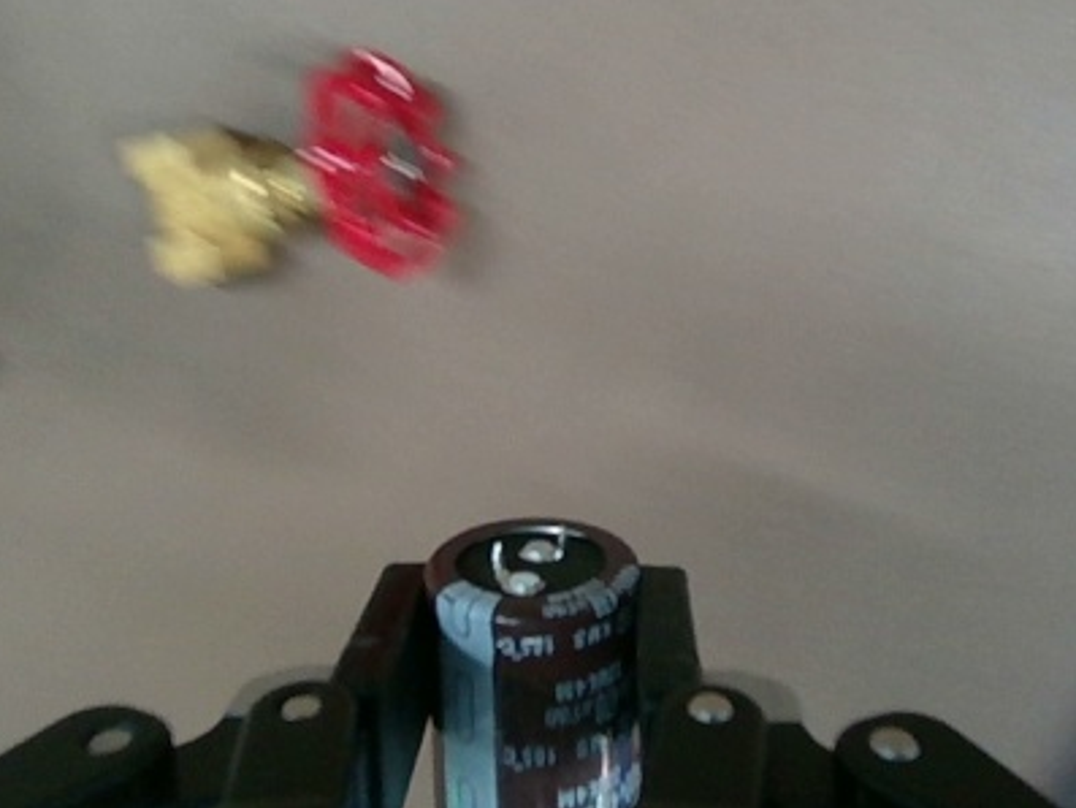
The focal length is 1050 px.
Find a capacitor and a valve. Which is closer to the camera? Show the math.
Capacitor: pixel (529, 595), depth ≈ 14.3 cm
Valve: pixel (367, 172), depth ≈ 22.8 cm
Comparison: 14.3 < 22.8
Closer to the camera: capacitor
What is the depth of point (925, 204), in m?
0.274
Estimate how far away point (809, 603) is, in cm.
29.6
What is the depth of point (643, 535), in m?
0.290
